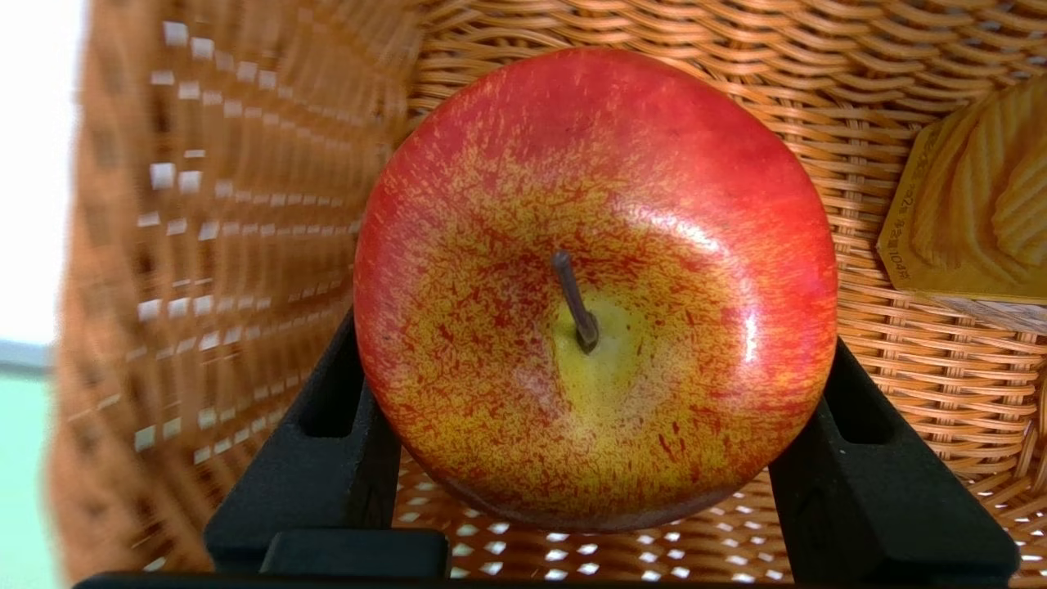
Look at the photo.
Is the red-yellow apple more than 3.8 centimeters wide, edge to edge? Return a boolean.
True

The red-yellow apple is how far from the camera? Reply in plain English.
Roughly 6.9 centimeters.

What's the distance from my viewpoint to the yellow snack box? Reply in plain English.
13.4 centimeters or so.

